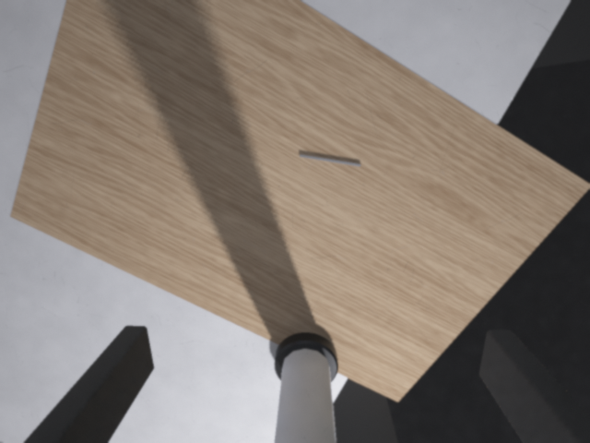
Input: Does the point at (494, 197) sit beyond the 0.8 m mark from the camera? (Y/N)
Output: N
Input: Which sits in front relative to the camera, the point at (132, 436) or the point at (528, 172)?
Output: That's the point at (528, 172).
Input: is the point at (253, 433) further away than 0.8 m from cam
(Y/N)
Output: N
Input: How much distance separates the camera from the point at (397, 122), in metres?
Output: About 0.367 m from the camera.
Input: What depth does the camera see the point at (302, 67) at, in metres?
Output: I'd estimate 0.352 m.
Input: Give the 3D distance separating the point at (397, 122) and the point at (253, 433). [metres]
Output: Looks like 0.514 m.
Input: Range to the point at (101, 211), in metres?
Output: 0.417 m or so.
